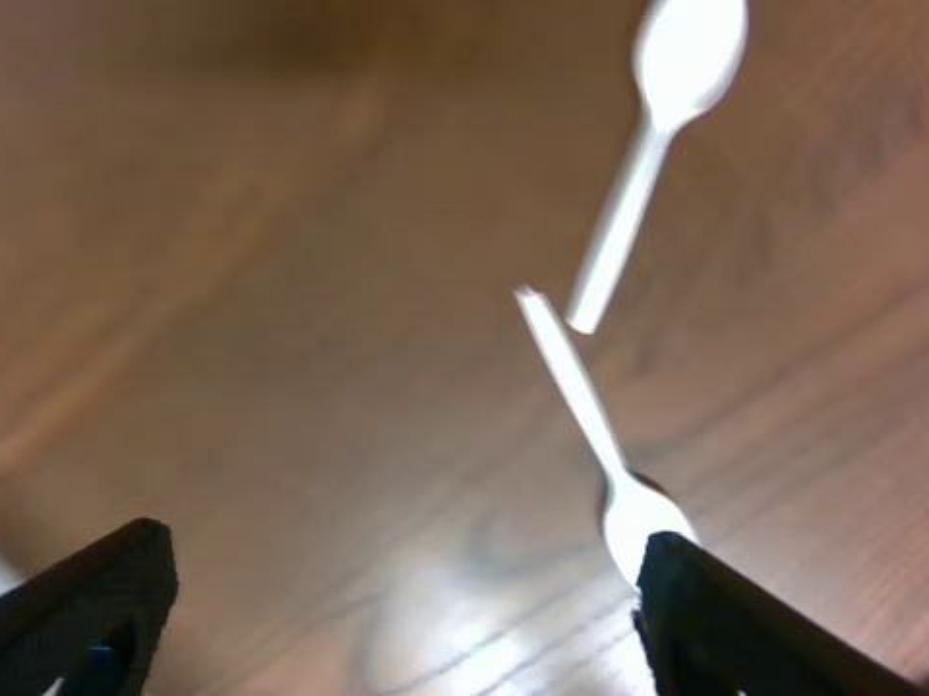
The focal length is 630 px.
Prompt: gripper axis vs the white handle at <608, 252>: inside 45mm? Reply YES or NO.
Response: NO

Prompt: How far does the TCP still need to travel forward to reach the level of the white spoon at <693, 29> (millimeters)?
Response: 254mm

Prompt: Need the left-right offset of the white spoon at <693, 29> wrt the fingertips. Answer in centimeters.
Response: right: 13.4cm

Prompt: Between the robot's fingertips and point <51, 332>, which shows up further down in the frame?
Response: the robot's fingertips

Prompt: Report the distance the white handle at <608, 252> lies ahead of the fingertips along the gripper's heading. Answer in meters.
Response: 0.222m

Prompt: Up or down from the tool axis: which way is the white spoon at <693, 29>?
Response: up

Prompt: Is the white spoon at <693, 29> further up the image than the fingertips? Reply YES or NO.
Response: YES

